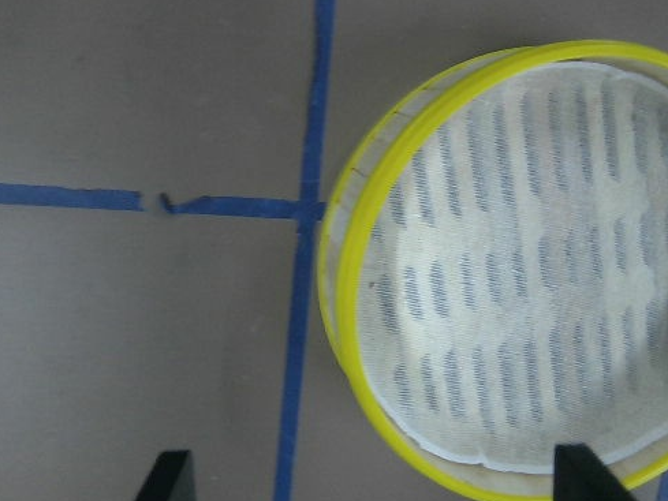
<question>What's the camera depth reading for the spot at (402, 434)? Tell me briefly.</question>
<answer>Approximately 304 mm.</answer>
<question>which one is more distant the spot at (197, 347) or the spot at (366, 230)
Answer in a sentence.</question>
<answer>It would be the spot at (197, 347).</answer>
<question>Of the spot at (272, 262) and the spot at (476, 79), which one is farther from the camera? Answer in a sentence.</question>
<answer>I think the spot at (272, 262).</answer>
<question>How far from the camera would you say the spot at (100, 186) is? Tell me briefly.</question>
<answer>308 mm, roughly.</answer>
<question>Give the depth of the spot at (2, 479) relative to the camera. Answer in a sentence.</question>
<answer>It's roughly 337 mm from the lens.</answer>
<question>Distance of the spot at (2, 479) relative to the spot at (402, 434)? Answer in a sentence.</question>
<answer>I get 214 mm.</answer>
